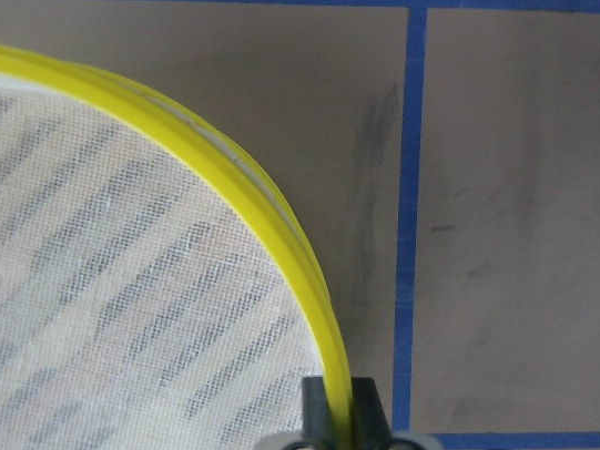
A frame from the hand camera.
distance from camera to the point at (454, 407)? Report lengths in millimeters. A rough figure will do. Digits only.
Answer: 283
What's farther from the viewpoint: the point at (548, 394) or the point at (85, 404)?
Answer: point at (548, 394)
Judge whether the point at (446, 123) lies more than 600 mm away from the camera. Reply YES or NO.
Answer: NO.
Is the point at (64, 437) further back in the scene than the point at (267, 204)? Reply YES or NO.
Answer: YES.
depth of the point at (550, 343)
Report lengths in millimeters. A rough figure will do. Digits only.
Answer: 282
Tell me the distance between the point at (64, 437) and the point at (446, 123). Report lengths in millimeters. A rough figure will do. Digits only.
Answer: 220
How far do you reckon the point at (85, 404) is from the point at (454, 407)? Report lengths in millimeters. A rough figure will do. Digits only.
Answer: 196
